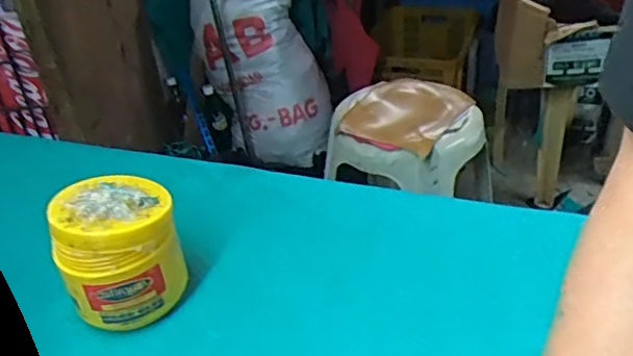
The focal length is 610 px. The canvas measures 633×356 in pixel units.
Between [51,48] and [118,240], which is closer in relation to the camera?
[118,240]

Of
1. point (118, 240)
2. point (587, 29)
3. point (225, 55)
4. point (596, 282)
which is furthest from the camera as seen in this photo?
point (225, 55)

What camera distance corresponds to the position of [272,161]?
1911mm

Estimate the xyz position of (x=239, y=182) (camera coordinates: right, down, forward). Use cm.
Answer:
(-8.0, 0.5, 63.7)

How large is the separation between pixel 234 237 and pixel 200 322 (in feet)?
0.317

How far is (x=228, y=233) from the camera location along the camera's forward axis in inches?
22.86

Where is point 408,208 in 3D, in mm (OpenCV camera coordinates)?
(92, 31, 605)

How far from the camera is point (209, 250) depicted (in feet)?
1.842

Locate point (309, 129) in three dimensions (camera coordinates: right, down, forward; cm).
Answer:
(-2.2, -15.4, 193.3)

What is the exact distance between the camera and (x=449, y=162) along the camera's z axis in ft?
3.488

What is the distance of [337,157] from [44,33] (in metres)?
0.673

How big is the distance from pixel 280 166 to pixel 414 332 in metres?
1.442

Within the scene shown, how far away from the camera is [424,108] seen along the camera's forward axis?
3.736 feet

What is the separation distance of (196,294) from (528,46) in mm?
1068

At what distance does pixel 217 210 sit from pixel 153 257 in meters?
0.128

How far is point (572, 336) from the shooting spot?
11.92 inches

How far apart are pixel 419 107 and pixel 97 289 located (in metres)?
0.796

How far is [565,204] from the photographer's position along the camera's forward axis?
166.6 cm

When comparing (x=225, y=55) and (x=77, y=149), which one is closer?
(x=77, y=149)

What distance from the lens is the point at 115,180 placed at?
0.508 meters

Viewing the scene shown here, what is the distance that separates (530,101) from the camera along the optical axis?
2009mm

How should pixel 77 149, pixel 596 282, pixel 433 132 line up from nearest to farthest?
pixel 596 282, pixel 77 149, pixel 433 132

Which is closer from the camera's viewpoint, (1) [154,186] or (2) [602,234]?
(2) [602,234]
